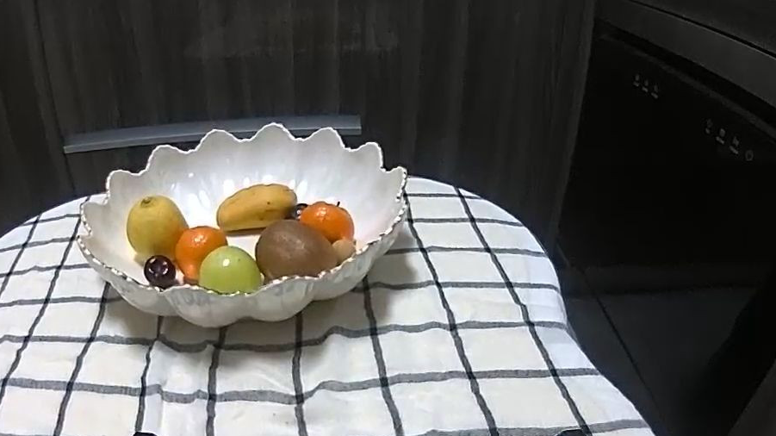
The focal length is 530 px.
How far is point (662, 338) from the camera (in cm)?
67.3
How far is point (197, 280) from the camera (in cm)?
42.1
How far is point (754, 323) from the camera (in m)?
0.470
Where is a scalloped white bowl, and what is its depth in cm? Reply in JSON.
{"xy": [221, 165], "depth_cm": 54.2}
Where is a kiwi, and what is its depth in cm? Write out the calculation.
Position in the image: (288, 246)
Endpoints: (254, 252), (330, 245)
Size in the image = √((330 − 254)² + (252 − 245)²) = 76 px
Actual size ≈ 5.9 cm
Depth = focal length × actual size ÷ size in the image = 530 × 5.9 ÷ 76 = 41.1 cm
